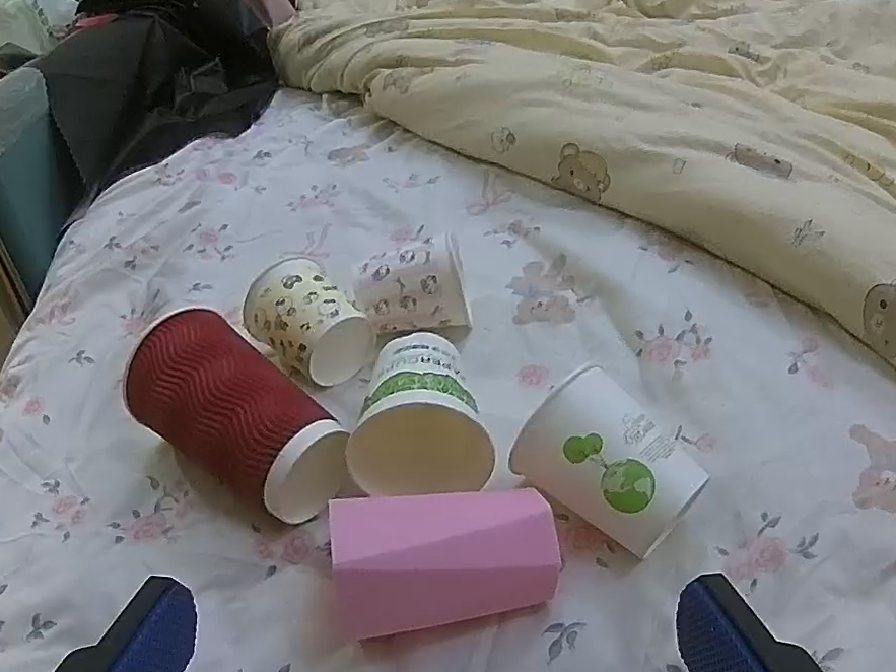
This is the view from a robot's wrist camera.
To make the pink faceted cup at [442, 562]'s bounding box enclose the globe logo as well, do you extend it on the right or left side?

Right

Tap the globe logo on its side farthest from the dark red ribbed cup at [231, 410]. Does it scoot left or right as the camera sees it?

Left

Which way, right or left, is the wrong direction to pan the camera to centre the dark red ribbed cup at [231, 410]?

Right

